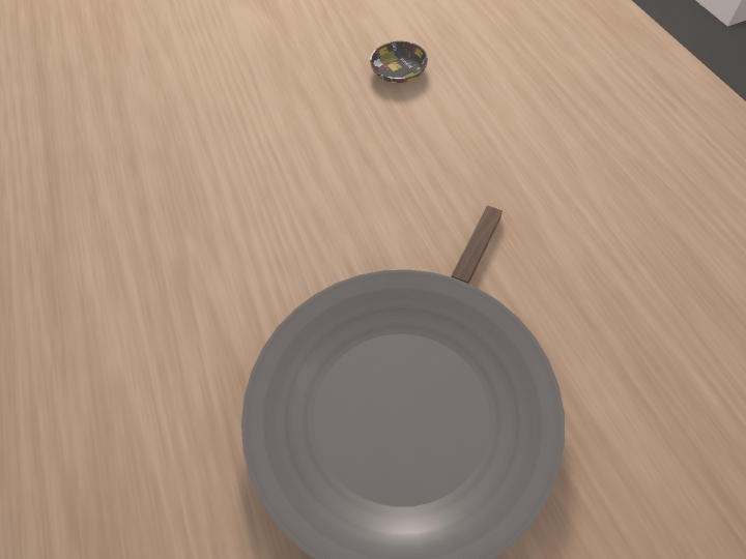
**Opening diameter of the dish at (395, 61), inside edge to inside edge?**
6.1 cm

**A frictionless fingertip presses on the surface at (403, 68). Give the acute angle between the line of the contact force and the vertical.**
0°

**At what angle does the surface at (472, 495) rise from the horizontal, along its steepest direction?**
19°

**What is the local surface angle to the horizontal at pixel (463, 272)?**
1°

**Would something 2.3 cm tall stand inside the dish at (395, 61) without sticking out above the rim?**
no

